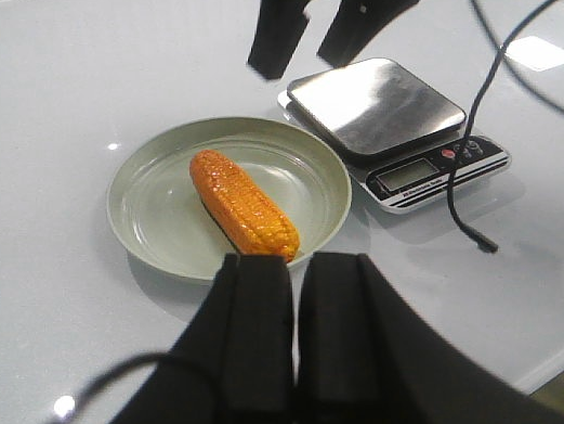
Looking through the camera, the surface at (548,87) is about 24.0 inches away.
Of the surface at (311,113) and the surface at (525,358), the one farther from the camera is the surface at (311,113).
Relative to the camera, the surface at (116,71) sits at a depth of 24.8 inches.
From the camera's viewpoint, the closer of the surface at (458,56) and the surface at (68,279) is the surface at (68,279).
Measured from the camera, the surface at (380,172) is 18.0 inches away.
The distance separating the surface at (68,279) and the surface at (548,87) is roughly 21.6 inches.
